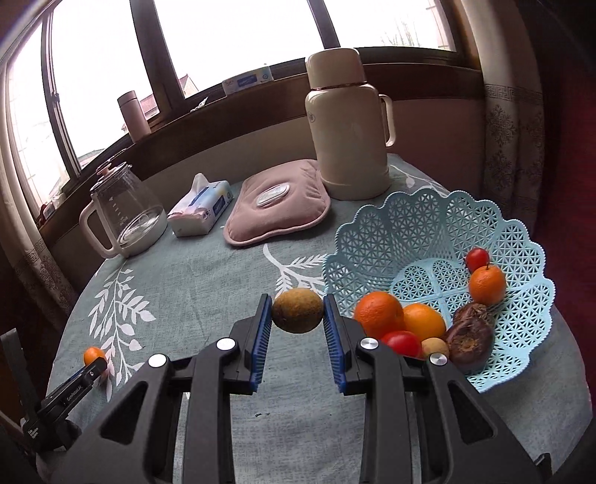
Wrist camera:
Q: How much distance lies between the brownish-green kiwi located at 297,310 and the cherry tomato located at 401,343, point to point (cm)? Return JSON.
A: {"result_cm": 6.7}
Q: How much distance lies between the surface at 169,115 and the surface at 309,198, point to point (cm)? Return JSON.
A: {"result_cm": 61.0}
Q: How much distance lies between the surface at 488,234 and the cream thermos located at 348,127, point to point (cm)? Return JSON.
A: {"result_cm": 23.3}
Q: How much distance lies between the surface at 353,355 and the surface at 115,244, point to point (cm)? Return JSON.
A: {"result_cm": 53.0}
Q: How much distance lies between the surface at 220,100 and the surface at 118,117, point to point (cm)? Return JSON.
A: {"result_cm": 47.2}
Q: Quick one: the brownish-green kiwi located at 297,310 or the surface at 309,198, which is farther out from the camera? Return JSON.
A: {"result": "surface at 309,198"}
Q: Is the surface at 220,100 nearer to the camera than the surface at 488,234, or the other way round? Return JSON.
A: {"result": "surface at 488,234"}
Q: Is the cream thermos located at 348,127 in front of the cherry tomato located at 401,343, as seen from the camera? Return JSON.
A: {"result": false}
